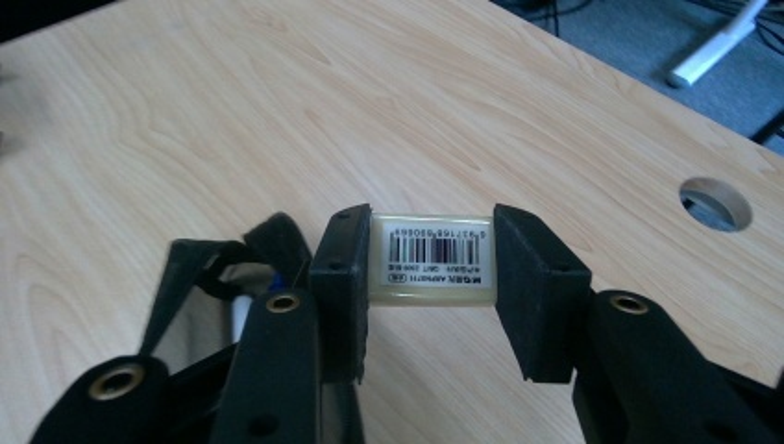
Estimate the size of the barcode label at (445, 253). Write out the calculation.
Actual span ~ 2.8 cm
Endpoints: (383, 252), (491, 255)
Span in the image = sqrt((491 - 383)**2 + (255 - 252)**2) = 108 px
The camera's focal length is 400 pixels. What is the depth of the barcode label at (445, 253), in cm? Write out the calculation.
Depth = focal length * actual span / span in the image = 400 * 2.8 / 108 = 10.4 cm
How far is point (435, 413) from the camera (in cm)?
21.8
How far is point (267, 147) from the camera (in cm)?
31.9
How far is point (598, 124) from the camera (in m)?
0.34
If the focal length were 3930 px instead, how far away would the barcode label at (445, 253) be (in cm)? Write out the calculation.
Depth = focal length * actual span / span in the image = 3930 * 2.8 / 108 = 101.9 cm
